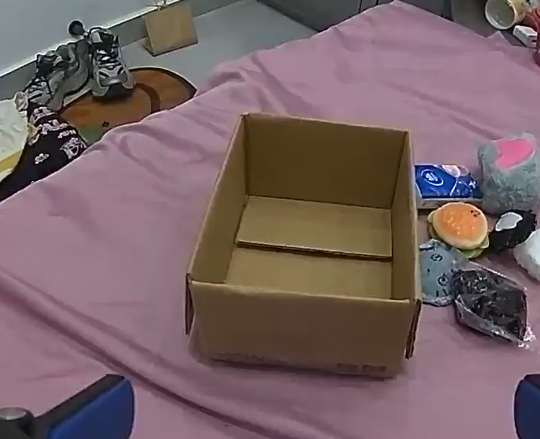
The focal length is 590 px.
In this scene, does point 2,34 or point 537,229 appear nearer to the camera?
point 537,229

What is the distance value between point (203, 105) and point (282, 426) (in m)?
0.405

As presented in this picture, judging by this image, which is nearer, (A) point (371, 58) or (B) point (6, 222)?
(B) point (6, 222)

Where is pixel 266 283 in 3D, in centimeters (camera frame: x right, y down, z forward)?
(-0.3, 5.5, 50.3)

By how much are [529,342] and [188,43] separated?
1.443 metres

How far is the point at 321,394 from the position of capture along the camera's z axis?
0.424m

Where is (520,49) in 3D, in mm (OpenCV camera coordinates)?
(399, -280, 858)

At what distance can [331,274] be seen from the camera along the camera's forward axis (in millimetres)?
509

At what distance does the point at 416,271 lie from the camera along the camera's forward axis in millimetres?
391

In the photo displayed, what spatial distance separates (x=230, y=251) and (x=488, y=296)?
0.743ft

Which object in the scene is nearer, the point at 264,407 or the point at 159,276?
the point at 264,407

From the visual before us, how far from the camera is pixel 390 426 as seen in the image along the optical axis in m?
0.403

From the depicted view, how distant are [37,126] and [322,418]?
972 mm

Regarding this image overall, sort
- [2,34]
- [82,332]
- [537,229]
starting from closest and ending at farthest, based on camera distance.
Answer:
[82,332], [537,229], [2,34]

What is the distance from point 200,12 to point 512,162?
1.477 metres

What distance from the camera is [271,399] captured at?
1.385 ft

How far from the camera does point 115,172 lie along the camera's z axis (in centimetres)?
58.7

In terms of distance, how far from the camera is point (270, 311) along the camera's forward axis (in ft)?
1.266

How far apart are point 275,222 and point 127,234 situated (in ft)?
0.458

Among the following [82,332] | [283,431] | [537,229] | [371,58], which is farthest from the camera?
[371,58]

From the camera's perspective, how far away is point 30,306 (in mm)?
476

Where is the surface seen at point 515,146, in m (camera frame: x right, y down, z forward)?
(0.243, -0.074, 0.546)

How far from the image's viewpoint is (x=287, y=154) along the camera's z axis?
544 millimetres
